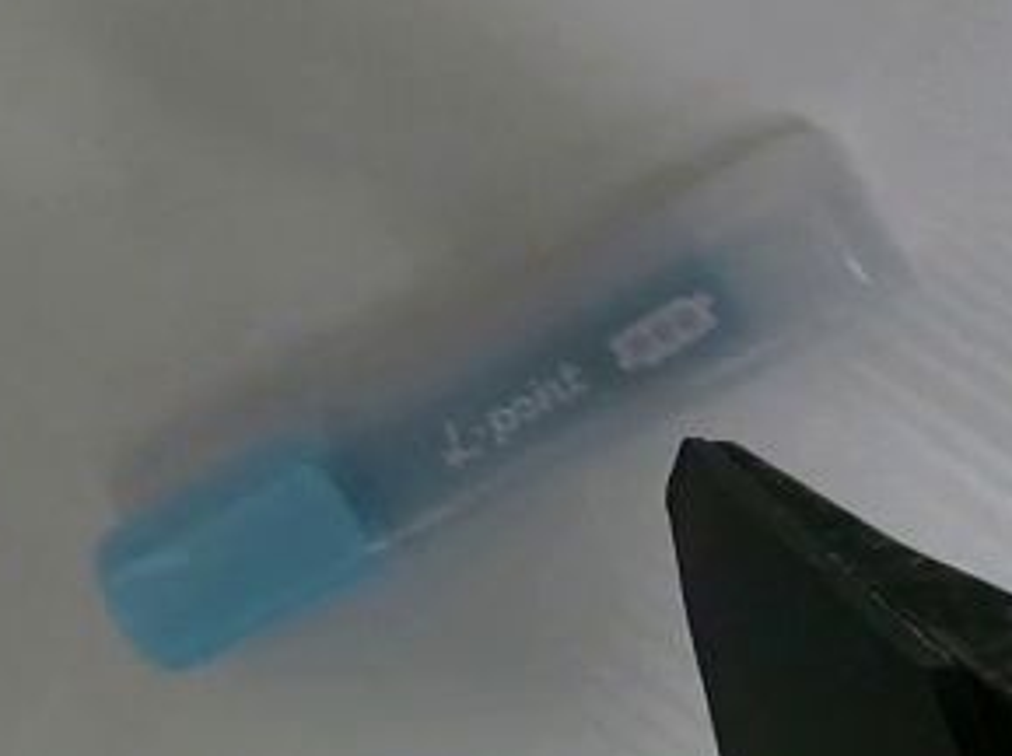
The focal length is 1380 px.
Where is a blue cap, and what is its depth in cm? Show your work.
Location: (253, 544)
Opposite edges: (197, 482), (270, 625)
Size in pixels = √((270 − 197)² + (625 − 482)²) = 161 px
Real size ≈ 2.2 cm
Distance = focal length × real size ÷ size in pixels = 1380 × 2.2 ÷ 161 = 18.9 cm
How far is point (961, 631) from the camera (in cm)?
9.0
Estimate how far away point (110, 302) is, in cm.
20.1
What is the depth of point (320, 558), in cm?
18.6
